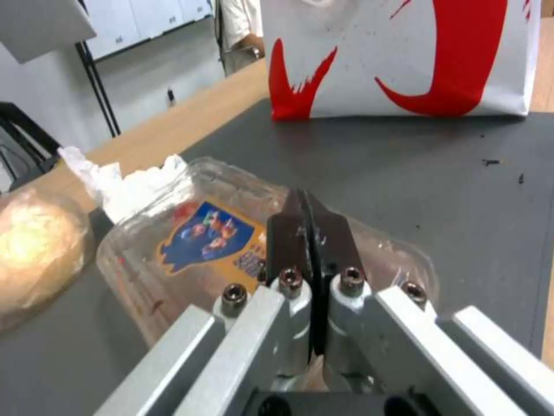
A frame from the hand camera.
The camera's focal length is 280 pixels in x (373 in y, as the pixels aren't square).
the spot at pixel column 130, row 109 or the spot at pixel column 231, row 130 farther away:
the spot at pixel column 130, row 109
the spot at pixel column 493, row 261 or the spot at pixel column 194, row 63 farther away:
the spot at pixel column 194, row 63
the spot at pixel column 330, row 78 camera distance:
0.32m
distance from the spot at pixel column 337, row 141 to the spot at pixel column 493, row 261:
0.18m
camera range to the spot at pixel column 385, row 106:
0.31m
